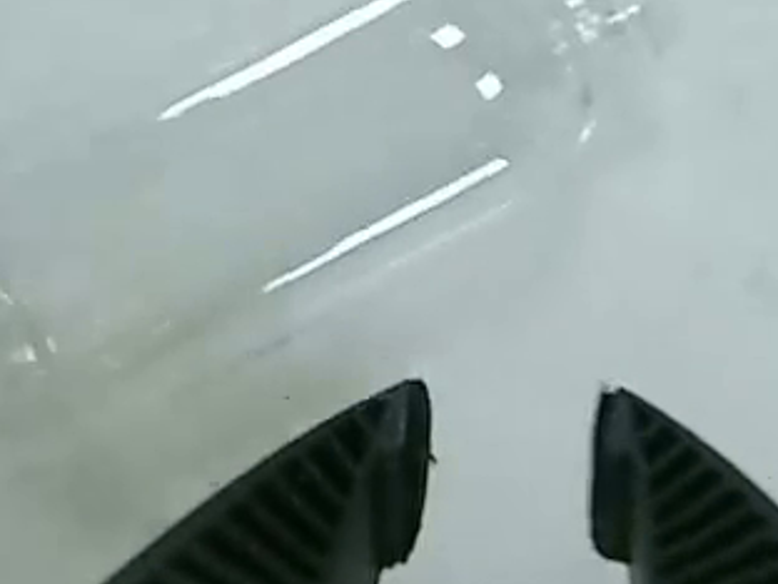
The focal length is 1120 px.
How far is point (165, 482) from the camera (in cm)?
18.6
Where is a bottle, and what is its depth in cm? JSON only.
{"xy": [270, 185], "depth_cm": 18.3}
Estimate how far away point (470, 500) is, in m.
0.19
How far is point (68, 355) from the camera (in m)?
0.18
